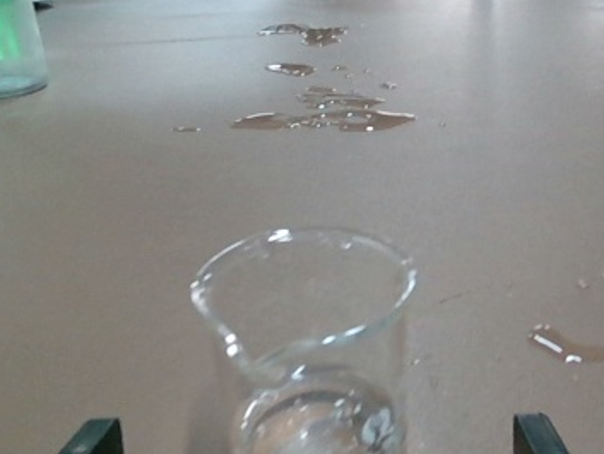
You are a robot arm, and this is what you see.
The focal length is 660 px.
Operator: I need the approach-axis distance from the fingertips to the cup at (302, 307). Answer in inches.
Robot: 0.3 inches
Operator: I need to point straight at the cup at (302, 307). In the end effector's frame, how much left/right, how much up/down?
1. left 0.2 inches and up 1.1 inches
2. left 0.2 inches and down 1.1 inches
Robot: 1.
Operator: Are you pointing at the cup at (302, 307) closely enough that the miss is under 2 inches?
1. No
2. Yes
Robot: 2.
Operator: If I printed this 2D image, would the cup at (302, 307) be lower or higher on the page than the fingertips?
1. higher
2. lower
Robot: 1.
